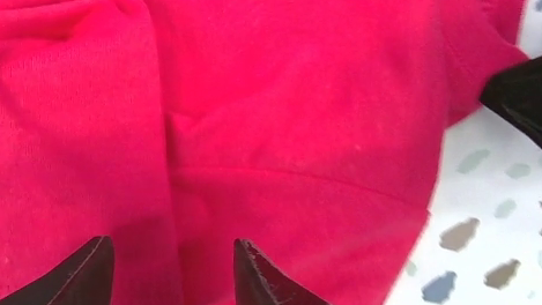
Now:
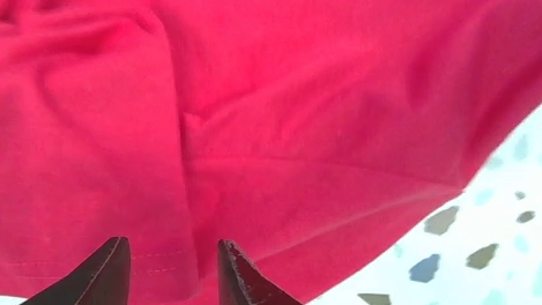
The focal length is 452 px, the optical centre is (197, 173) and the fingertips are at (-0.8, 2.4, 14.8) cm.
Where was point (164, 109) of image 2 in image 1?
[147, 107]
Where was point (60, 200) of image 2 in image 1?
[21, 214]
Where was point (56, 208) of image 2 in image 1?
[16, 224]
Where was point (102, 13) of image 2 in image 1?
out of view
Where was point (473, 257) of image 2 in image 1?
[492, 274]
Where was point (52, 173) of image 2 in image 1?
[11, 183]
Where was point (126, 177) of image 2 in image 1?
[100, 188]
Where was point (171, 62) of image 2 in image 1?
[156, 52]
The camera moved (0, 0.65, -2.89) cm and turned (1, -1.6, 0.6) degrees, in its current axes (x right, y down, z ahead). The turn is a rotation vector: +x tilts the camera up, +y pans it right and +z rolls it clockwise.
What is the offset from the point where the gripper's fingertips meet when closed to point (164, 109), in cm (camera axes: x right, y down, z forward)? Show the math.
In image 1: (147, 107)
Lens distortion: small
Without the rotation = (147, 107) rotated by (-1, 1.6, -0.6) degrees = (159, 116)
Parallax in y = 116 - 109 = 7 px, too small to triangulate
Estimated depth ≈ 19.1 cm
Right of the camera = (x - centre x) · depth / focal length = (164 - 197) · 19.1 / 452 = -1.4 cm
Down from the camera = (y - centre y) · depth / focal length = (109 - 173) · 19.1 / 452 = -2.7 cm
From the fingertips = (right, down, depth) - fingertips = (-1.4, -2.7, 19.1) - (-0.8, 2.4, 14.8) = (-0.6, -5.1, 4.3) cm
If I closed now, would that point be between the fingertips? no
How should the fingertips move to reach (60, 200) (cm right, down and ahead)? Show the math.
In image 1: (21, 214)
Lens distortion: small
Without the rotation = (21, 214) rotated by (-1, 1.6, -0.6) degrees = (36, 223)
Parallax in x = 36 - 60 = -24 px
Pixels from centre = 36 - 197 = -161 px
Depth = (focal length · move right - pixels from centre · move ahead) / parallax = (452 · 0 - (-161) · (-2.89)) / (-24) = (0 - 465.29) / (-24) = -465.29 / (-24) = 19.4 cm
Right of the camera = (x - centre x) · depth / focal length = (60 - 197) · 19.4 / 452 = -5.9 cm
Down from the camera = (y - centre y) · depth / focal length = (200 - 173) · 19.4 / 452 = 1.2 cm
From the fingertips = (right, down, depth) - fingertips = (-5.9, 1.2, 19.4) - (-0.8, 2.4, 14.8) = (-5.1, -1.2, 4.6) cm
If I closed now, would that point be between the fingertips? no
